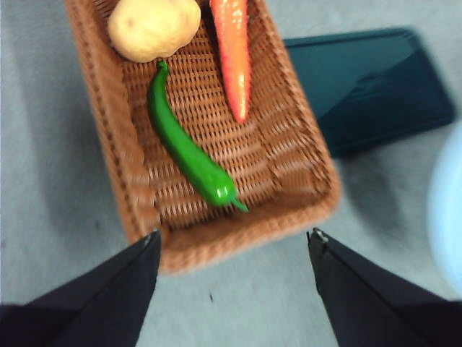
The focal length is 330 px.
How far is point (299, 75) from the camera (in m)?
0.41
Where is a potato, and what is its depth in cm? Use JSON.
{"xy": [154, 25], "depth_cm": 30.2}
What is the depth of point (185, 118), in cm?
33.9
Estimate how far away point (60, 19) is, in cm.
34.3
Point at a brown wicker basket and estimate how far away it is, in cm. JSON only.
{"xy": [109, 109], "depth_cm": 26.6}
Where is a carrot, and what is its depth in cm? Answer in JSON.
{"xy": [232, 50], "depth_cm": 33.8}
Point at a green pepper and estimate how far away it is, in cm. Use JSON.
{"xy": [183, 148], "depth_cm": 29.9}
